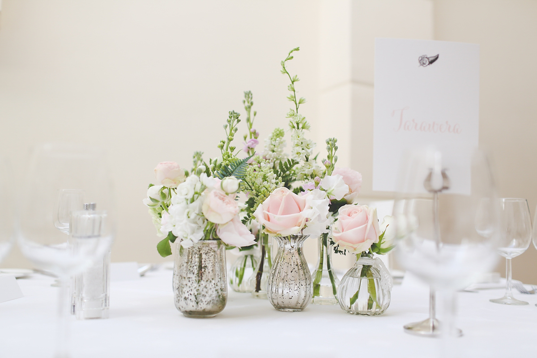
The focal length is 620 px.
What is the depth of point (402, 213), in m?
0.44
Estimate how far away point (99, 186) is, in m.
0.45
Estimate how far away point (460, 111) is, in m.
0.85
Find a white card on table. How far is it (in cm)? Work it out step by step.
Position in the image: (425, 106)
Edge pixels: (395, 190), (428, 40)
Size in the image = sqrt((428 - 395)^2 + (190 - 40)^2) = 154 px
Physical size ≈ 21.0 cm
Depth = focal length * physical size / size in the image = 620 * 21.0 / 154 = 84.5 cm
